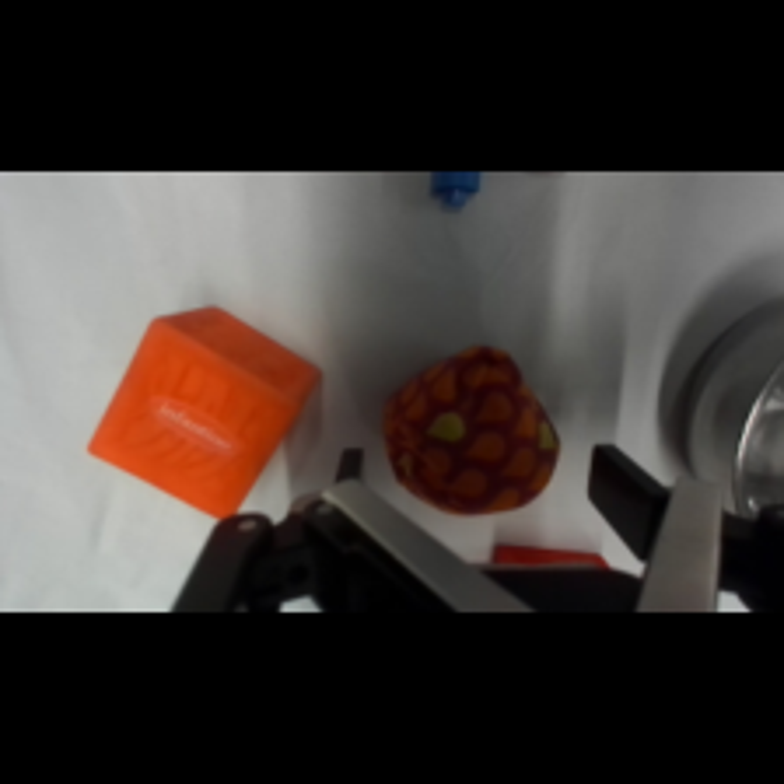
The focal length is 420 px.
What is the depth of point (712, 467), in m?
0.191
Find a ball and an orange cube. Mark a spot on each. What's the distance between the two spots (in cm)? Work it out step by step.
Ball: at (470, 432), depth ≈ 15.1 cm
Orange cube: at (201, 407), depth ≈ 14.3 cm
Offset in the image plane ≈ 9.3 cm
Depth offset = 15.1 - 14.3 = 0.8 cm
Straight-line distance = √(offset in the image plane² + depth offset²) = √(9.3² + 0.8²) = 9.3 cm
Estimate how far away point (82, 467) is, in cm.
20.3
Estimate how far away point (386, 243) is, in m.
0.180
